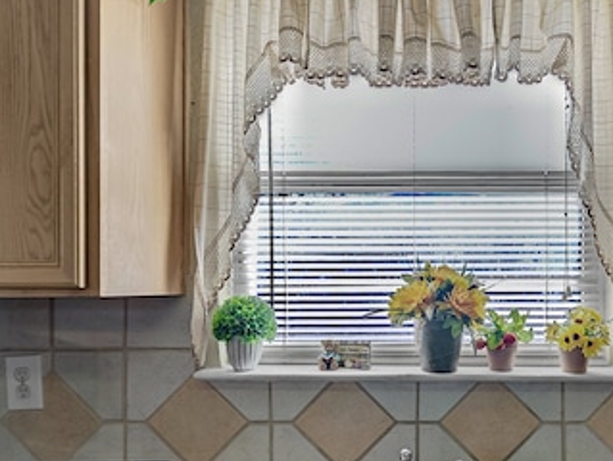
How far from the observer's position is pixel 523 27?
1.37m

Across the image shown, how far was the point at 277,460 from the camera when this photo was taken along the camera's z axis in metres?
1.43

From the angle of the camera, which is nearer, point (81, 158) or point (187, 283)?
point (81, 158)

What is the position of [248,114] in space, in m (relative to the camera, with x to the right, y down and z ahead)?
(-0.12, -0.26, 1.46)

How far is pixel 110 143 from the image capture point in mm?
1214

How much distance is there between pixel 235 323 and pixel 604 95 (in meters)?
0.97

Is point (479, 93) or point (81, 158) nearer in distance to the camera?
point (81, 158)

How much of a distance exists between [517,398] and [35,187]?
1061 millimetres

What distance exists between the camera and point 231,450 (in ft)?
4.75

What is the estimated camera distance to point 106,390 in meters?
1.52

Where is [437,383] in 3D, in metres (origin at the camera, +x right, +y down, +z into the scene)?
(0.30, 0.35, 1.37)

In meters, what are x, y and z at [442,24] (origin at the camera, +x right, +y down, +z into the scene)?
(0.31, -0.46, 1.40)

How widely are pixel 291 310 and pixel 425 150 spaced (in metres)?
0.52

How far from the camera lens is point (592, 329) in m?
1.28

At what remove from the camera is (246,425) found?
1.45 m

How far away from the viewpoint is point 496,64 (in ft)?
4.54

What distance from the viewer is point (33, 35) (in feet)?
3.92

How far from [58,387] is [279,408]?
0.52 meters

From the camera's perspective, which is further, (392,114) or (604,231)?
(392,114)

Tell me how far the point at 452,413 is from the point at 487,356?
6.6 inches

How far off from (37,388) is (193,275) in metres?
0.45
